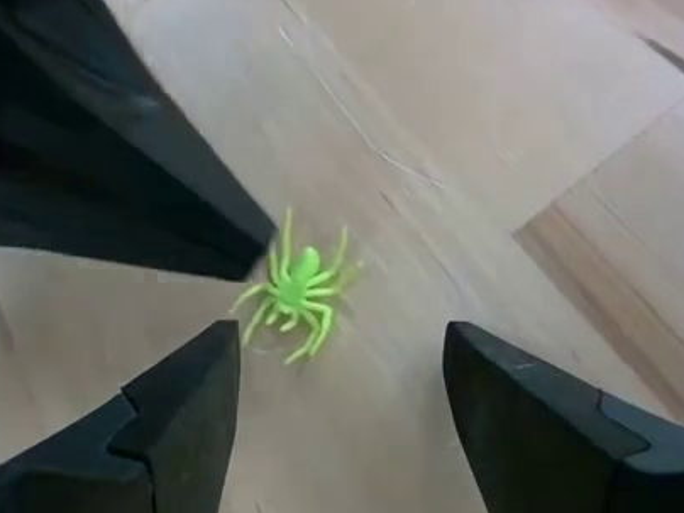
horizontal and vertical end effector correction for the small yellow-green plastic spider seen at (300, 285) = left by 0.4 inches, up by 0.2 inches
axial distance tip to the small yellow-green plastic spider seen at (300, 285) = 0.9 inches
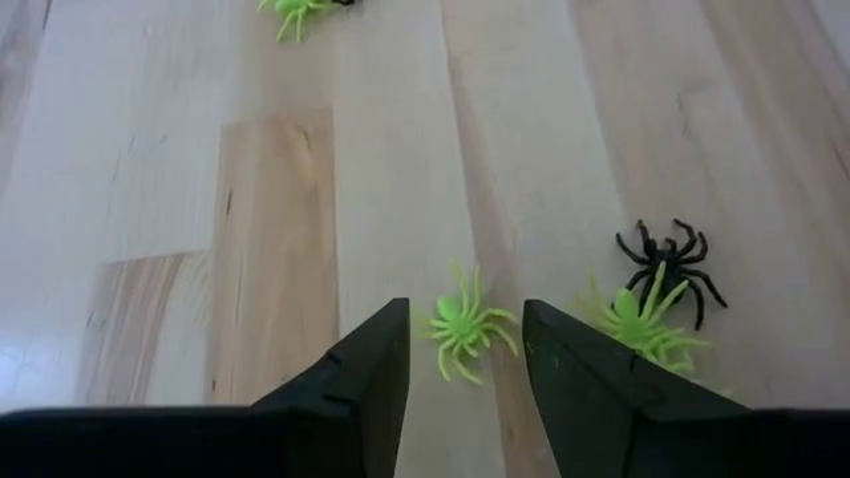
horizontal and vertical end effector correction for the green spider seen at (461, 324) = left by 0.0 inches, down by 0.3 inches
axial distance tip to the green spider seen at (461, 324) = 0.5 inches
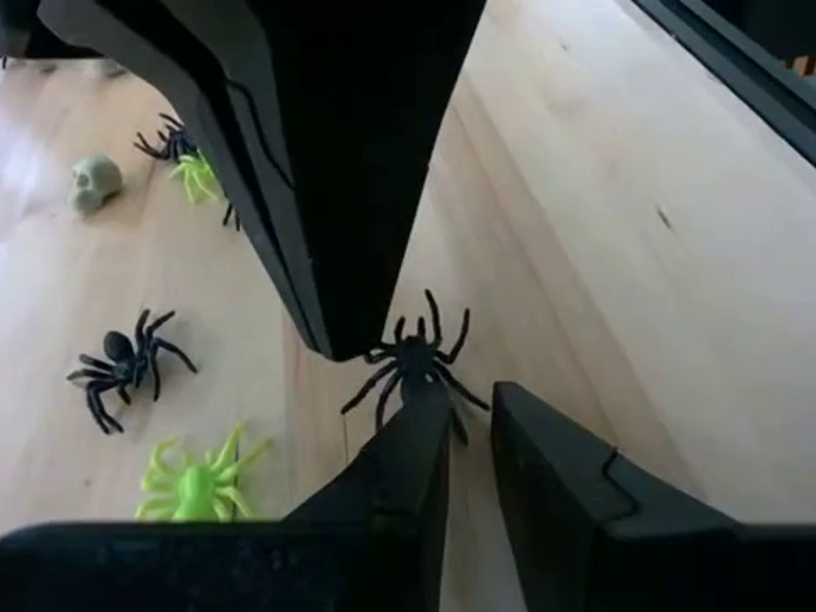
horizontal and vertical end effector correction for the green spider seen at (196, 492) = left by 2.1 inches, down by 0.5 inches
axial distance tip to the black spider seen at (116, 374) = 0.7 inches
